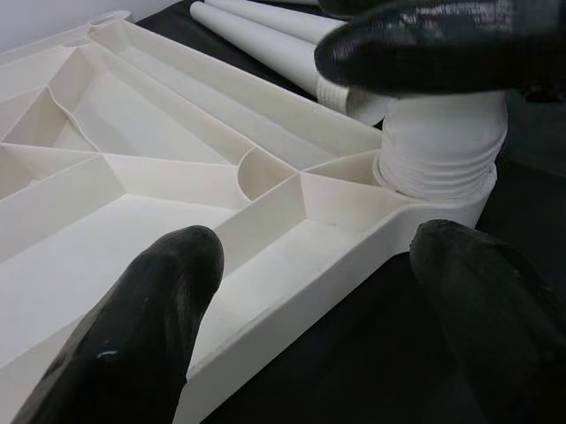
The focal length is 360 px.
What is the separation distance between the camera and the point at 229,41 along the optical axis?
376mm

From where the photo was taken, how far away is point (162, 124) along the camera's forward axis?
0.881 ft

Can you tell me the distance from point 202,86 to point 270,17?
0.400 ft

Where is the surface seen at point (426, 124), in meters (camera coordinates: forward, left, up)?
(0.129, -0.050, 0.033)

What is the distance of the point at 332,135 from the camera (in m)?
0.214

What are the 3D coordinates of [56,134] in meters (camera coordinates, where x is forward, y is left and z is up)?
(0.275, 0.180, 0.063)

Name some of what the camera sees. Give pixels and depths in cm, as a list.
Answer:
- socket (442, 159): 13.5 cm

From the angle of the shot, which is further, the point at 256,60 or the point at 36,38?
the point at 36,38

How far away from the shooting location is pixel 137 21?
48.6cm

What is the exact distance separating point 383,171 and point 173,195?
11.9 centimetres

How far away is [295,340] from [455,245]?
93 mm

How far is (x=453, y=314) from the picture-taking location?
80 mm

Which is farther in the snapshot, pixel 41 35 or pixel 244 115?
pixel 41 35

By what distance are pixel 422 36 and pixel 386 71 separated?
1.0cm

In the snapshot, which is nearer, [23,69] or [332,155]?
[332,155]

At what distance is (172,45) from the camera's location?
33.1cm

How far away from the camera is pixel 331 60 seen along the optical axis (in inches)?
3.46

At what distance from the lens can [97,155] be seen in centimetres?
21.2
